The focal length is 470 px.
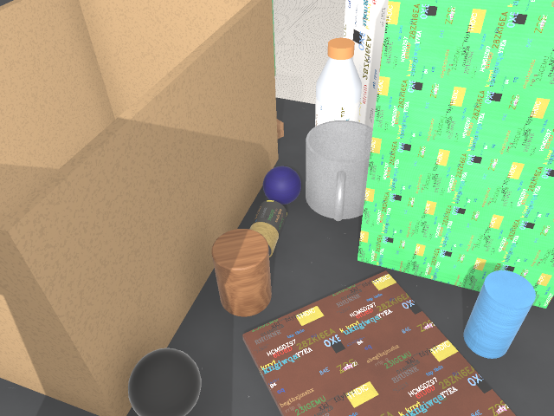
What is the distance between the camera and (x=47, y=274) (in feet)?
0.866

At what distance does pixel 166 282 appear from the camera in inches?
15.89

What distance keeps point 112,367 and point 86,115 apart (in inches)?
15.52

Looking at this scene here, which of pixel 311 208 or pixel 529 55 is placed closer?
pixel 529 55

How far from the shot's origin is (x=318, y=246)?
518mm

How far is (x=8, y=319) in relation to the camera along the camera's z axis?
31.2 cm

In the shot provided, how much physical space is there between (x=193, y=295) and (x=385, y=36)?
294 mm

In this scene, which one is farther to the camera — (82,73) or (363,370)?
(82,73)

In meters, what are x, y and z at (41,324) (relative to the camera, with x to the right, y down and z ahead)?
(-0.149, 0.074, 0.297)

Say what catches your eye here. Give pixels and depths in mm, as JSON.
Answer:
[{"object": "cylinder", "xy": [242, 271], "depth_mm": 407}, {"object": "mug", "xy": [330, 172], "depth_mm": 507}, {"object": "ball", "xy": [282, 185], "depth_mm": 540}]

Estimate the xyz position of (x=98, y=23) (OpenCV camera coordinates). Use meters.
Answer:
(-0.225, -0.231, 0.587)

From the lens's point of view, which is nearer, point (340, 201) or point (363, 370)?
point (363, 370)

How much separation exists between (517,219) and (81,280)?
343mm

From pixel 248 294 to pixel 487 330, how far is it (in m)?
0.208

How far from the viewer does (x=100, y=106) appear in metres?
0.651

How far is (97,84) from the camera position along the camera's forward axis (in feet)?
2.085

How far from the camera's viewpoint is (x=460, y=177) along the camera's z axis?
389 millimetres

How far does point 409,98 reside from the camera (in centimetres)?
36.1
